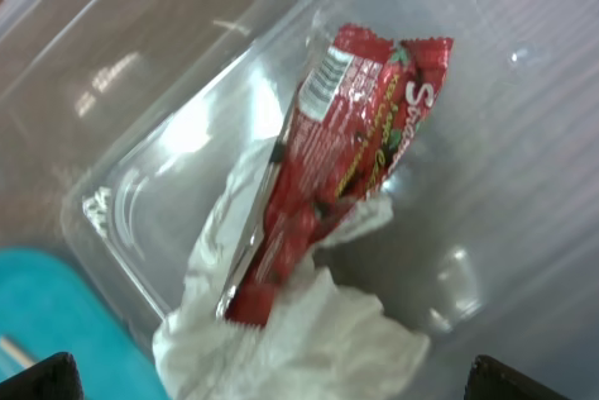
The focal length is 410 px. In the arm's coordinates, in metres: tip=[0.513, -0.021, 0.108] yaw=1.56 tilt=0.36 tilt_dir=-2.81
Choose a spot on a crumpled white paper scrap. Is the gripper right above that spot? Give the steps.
Crumpled white paper scrap: at (287, 348)
Where the gripper would land: (292, 300)
Offset right in the picture ≈ -0.002 m
Offset up in the picture ≈ -0.019 m
Picture right, in the arm's axes = (cos(yaw), sin(yaw)) = (cos(1.56), sin(1.56)) = (0.011, 1.000)
Picture up, in the arm's axes = (-sin(yaw), cos(yaw)) = (-1.000, 0.011)
Move = offset right · picture right + offset up · picture up = -0.002 · (0.011, 1.000) + (-0.019) · (-1.000, 0.011) = (0.019, -0.002) m
Goal = tip + move = (0.513, -0.021) + (0.019, -0.002) = (0.532, -0.023) m
Distance to move = √(0.019² + (-0.002)²) = 0.019 m
Lined up (within 0.02 m)? 0.019 < 0.02, so yes
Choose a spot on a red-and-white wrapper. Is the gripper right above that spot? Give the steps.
Red-and-white wrapper: at (344, 139)
Where the gripper would land: (292, 300)
Offset right in the picture ≈ 0.018 m
Offset up in the picture ≈ 0.062 m
Picture right, in the arm's axes = (cos(yaw), sin(yaw)) = (cos(1.56), sin(1.56)) = (0.011, 1.000)
Picture up, in the arm's axes = (-sin(yaw), cos(yaw)) = (-1.000, 0.011)
Move = offset right · picture right + offset up · picture up = 0.018 · (0.011, 1.000) + 0.062 · (-1.000, 0.011) = (-0.062, 0.019) m
Goal = tip + move = (0.513, -0.021) + (-0.062, 0.019) = (0.451, -0.002) m
Distance to move = √((-0.062)² + 0.019²) = 0.065 m
Lined up (within 0.02 m)? 0.065 ≥ 0.02, so no
